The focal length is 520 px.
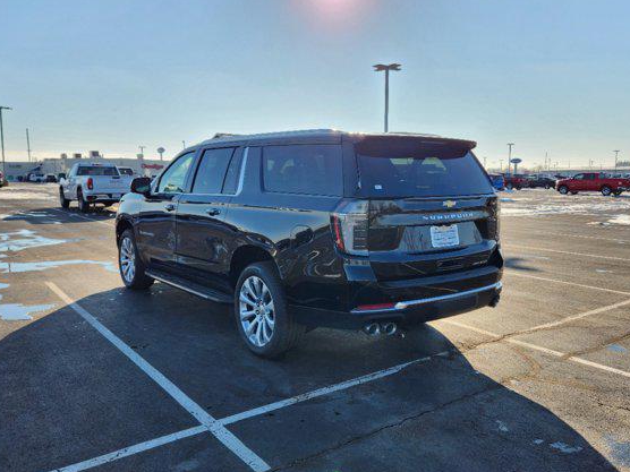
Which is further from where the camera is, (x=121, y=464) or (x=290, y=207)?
(x=290, y=207)

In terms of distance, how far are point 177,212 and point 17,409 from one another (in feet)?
8.53

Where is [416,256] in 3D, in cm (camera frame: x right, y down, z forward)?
(76, 15, 389)

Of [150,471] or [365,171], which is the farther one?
[365,171]

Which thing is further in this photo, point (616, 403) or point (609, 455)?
point (616, 403)

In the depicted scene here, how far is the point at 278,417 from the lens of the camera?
348 cm

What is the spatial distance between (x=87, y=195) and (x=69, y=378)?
17346mm

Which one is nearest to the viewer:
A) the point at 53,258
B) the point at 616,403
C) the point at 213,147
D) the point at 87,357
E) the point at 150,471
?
the point at 150,471

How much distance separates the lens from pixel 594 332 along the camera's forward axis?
5189 mm

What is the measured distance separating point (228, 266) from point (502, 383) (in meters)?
2.56

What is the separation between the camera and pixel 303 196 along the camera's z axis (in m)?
4.14

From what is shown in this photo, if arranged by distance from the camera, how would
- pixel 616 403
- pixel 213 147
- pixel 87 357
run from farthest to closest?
pixel 213 147, pixel 87 357, pixel 616 403

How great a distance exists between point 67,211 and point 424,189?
2033cm

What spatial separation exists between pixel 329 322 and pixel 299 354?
89 centimetres

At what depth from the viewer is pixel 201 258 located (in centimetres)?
534

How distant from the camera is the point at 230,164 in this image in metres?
5.15

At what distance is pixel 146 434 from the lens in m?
3.29

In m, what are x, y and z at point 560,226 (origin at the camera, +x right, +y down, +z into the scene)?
(7.60, -0.28, 15.88)

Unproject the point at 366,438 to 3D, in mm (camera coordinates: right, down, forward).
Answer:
(315, 1230, 3193)

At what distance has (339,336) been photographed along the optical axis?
5133mm

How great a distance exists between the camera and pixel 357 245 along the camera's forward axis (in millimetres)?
3731

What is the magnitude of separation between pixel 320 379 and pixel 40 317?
3508 mm

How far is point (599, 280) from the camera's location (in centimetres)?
773
